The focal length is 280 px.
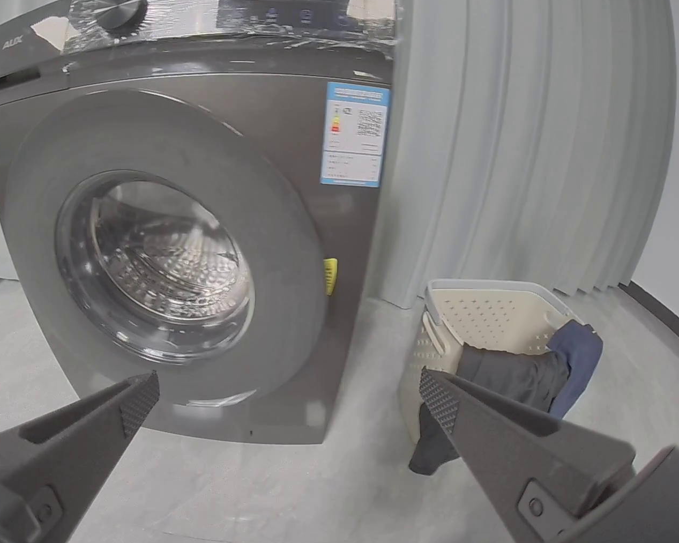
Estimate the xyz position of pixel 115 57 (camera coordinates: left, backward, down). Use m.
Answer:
(0.224, -0.177, -0.221)

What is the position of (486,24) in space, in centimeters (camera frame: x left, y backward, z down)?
(-52.3, -66.0, -76.0)

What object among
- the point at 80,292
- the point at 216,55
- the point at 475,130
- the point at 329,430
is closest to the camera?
the point at 216,55

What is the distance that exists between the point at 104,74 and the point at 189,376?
0.43 metres

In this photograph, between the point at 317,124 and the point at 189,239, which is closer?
the point at 317,124

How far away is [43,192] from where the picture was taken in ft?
0.70

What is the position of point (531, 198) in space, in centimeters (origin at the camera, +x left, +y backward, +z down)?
(-80.6, -104.2, -27.3)

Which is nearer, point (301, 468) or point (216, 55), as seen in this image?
point (216, 55)

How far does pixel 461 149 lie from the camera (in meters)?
0.88

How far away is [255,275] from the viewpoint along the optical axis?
0.31 meters

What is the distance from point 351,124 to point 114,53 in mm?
270

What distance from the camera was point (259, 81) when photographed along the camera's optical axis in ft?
0.75

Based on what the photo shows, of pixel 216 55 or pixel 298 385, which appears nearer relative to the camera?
pixel 216 55

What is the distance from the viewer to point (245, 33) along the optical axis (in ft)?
0.64

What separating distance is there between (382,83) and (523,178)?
37.09 inches

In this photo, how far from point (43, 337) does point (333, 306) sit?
3.318ft

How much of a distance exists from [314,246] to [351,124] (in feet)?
0.44

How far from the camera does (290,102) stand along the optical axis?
9.70 inches

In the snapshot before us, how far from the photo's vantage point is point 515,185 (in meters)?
0.95

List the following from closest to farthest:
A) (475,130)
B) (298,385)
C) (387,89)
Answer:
(387,89) < (298,385) < (475,130)

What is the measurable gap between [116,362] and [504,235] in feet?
4.10

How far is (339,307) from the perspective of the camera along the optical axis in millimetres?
392

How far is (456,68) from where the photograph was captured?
0.69 meters
